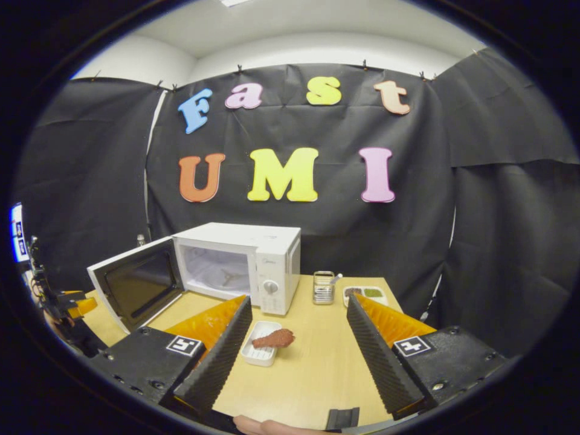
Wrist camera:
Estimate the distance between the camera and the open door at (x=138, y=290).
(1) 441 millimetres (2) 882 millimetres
1
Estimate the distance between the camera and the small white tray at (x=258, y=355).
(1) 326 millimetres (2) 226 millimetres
1
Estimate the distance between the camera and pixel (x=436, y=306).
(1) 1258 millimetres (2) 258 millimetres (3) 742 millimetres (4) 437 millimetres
3
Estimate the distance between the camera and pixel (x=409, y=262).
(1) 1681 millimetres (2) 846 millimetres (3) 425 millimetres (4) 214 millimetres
2
